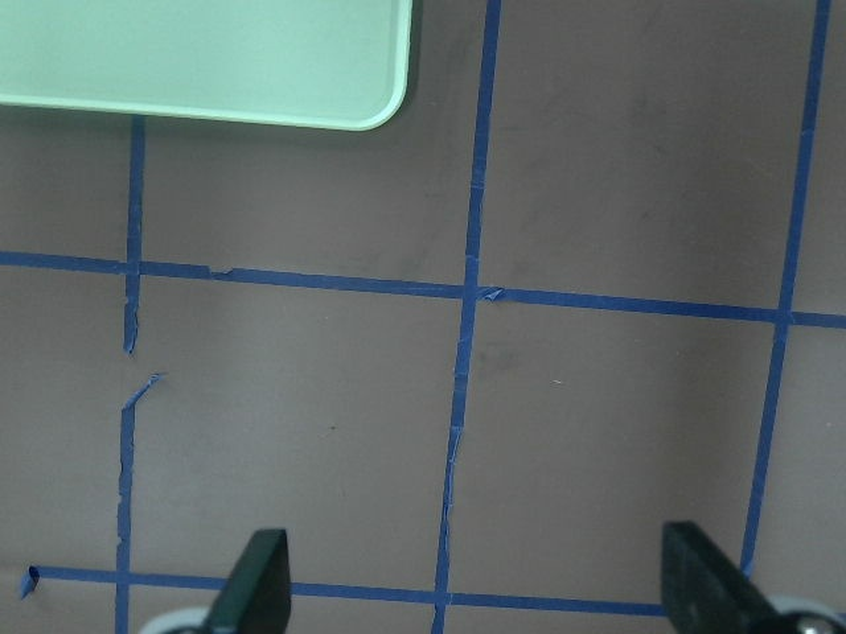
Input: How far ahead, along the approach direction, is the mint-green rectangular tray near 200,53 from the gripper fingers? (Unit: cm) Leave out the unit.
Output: 28.2
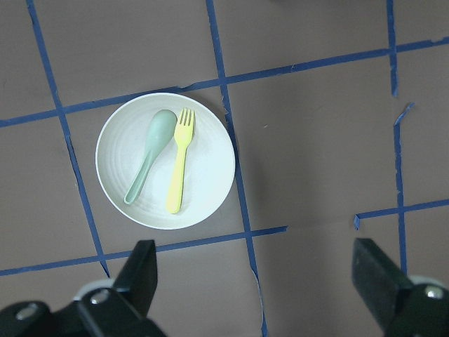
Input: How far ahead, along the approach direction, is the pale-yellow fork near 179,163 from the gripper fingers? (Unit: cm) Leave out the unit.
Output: 32.1
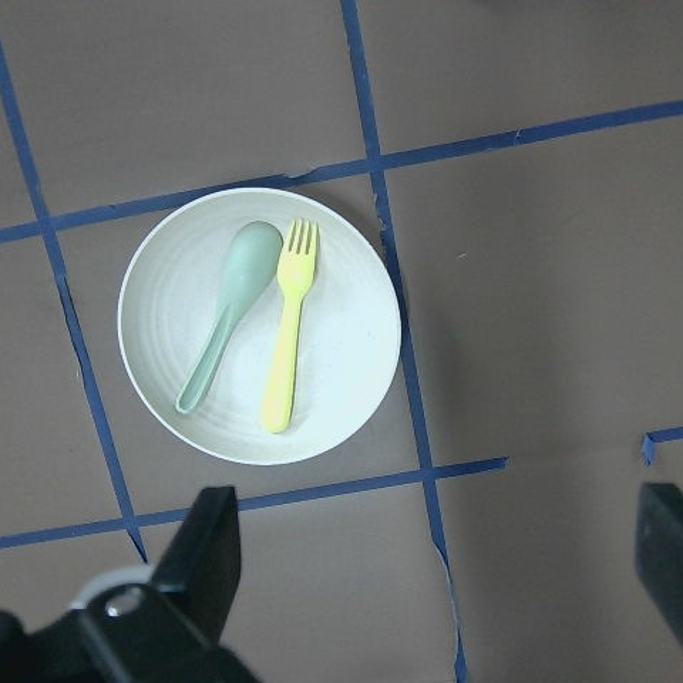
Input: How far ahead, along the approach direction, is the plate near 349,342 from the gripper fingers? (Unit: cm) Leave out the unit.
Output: 33.1
